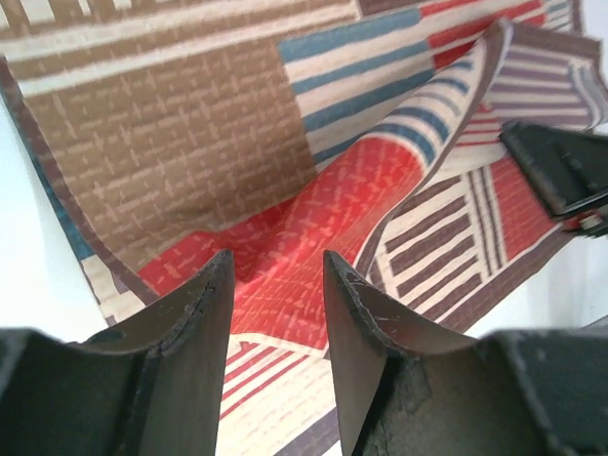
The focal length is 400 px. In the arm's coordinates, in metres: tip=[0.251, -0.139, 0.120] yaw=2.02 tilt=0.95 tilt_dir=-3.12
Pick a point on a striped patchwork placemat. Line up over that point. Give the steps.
Striped patchwork placemat: at (276, 113)
Where the gripper would land: (203, 239)
Error right in the image ~ 0.063 m
Error up in the image ~ 0.080 m
Image right, in the arm's axes = (cos(yaw), sin(yaw)) = (cos(2.02), sin(2.02)) = (-0.434, 0.901)
Image up, in the arm's axes = (-sin(yaw), cos(yaw)) = (-0.901, -0.434)
Move = error right * image right + error up * image up = 0.063 * (-0.434, 0.901) + 0.080 * (-0.901, -0.434) = (-0.099, 0.022) m
New position = tip + move = (0.251, -0.139) + (-0.099, 0.022) = (0.152, -0.117) m
Distance to move = sqrt((-0.099)**2 + 0.022**2) = 0.101 m
Lined up already (within 0.02 m)? 0.101 >= 0.02, so no
